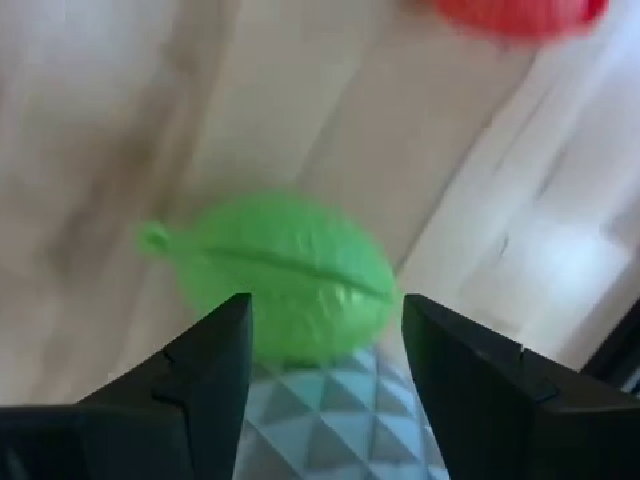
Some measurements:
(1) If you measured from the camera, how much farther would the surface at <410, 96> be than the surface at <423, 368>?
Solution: 6.0 centimetres
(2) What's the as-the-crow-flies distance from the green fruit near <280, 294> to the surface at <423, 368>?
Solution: 4.5 centimetres
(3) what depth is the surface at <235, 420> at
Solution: 8.4 centimetres
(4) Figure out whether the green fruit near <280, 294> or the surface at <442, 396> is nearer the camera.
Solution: the surface at <442, 396>
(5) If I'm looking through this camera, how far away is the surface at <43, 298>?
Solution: 14.4 centimetres
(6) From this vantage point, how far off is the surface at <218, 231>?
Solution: 12.1 centimetres
